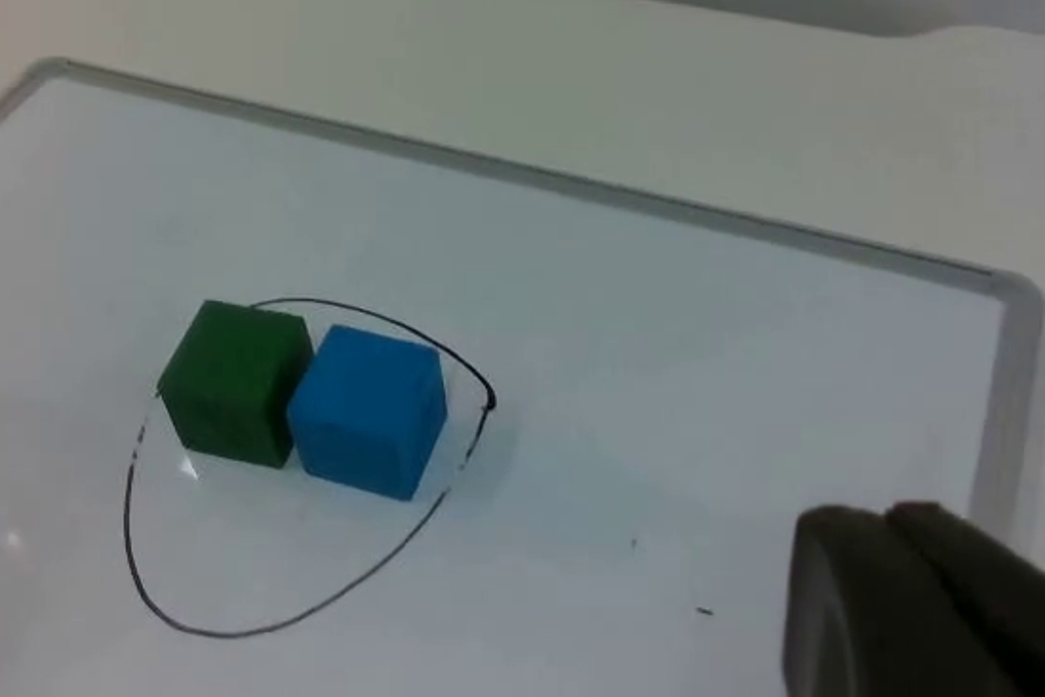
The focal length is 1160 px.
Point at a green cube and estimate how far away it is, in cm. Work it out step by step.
Pixel: (235, 381)
Edge pixels: (215, 454), (249, 307)
Size in the image = sqrt((249 - 215)^2 + (454 - 307)^2) = 151 px
Real size ≈ 6.5 cm
Distance = focal length * real size / size in the image = 1160 * 6.5 / 151 = 49.9 cm
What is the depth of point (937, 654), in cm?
8.7
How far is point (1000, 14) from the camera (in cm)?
68.3
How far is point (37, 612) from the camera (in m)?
0.477
